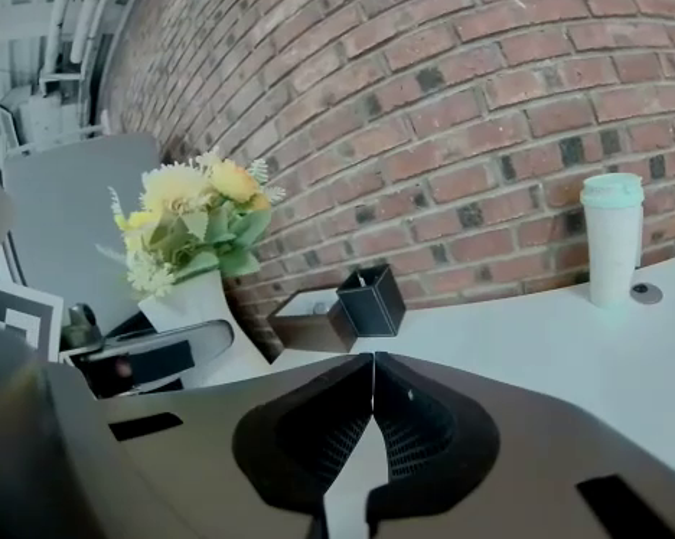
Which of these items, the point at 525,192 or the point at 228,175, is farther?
the point at 525,192

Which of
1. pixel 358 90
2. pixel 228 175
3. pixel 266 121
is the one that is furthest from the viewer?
pixel 266 121

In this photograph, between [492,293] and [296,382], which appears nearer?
[296,382]

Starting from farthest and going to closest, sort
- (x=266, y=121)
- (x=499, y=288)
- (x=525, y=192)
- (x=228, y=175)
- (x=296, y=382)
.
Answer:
(x=266, y=121), (x=499, y=288), (x=525, y=192), (x=228, y=175), (x=296, y=382)

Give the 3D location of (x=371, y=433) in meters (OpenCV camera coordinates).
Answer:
(0.038, 0.219, 0.254)

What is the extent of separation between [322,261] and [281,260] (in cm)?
13.1

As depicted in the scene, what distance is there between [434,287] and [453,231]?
123mm

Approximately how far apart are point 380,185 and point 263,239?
35.9 centimetres

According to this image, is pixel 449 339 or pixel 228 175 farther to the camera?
pixel 449 339

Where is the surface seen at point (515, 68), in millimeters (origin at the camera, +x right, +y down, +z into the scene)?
(247, -290, 172)

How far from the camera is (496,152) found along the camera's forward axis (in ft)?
0.811

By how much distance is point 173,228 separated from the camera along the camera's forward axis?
0.145m

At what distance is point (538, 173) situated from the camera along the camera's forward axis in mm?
228

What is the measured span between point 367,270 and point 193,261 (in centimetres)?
34.6

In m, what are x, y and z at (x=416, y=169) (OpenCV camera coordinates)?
(0.127, -0.166, 0.321)

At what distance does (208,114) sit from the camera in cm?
47.6

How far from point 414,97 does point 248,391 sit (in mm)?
397

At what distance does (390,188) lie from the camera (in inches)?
14.10

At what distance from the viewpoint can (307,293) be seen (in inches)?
22.23

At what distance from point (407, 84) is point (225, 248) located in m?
0.347

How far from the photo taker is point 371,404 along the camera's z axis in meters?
0.104

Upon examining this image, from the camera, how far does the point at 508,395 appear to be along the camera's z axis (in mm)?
58

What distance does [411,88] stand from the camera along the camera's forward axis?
26.1 centimetres
